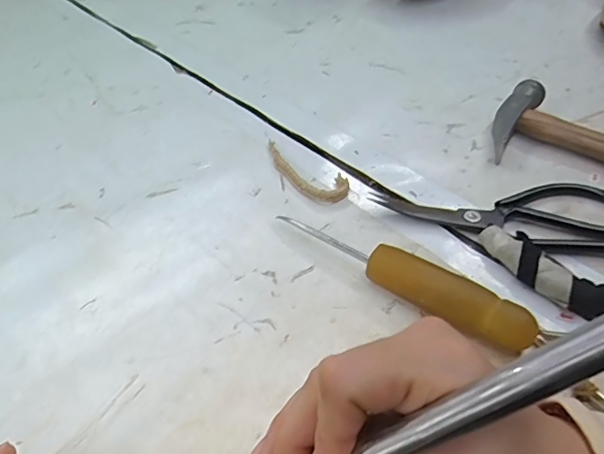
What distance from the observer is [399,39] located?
53.0 centimetres

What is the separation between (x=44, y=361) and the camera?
11.75 inches

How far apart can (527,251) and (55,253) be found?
32.9cm

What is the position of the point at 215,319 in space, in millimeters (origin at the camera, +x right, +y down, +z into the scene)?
(-55, 59, 311)

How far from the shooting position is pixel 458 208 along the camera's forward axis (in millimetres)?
363

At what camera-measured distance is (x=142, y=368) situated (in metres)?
0.29

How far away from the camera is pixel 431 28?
0.54 metres

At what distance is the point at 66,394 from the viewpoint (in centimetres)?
28.4

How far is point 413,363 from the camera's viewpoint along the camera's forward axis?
0.16 meters

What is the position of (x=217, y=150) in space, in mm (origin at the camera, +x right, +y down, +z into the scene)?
(-75, -68, 426)

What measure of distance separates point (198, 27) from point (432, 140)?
33.6 centimetres

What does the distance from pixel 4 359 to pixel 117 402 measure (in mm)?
83

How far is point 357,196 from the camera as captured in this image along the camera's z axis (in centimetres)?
38.0

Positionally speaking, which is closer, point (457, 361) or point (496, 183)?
point (457, 361)

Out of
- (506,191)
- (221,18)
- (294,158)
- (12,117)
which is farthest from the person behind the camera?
(221,18)

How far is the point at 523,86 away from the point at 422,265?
23.4 centimetres

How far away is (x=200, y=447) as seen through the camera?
26.1 centimetres

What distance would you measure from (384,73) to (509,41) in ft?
0.47

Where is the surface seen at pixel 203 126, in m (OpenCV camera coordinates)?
(-0.091, -0.093, 0.447)

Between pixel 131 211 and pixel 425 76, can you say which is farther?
pixel 425 76

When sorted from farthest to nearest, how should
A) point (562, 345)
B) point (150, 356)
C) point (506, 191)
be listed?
point (506, 191) → point (150, 356) → point (562, 345)

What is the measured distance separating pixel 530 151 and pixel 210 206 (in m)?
0.27
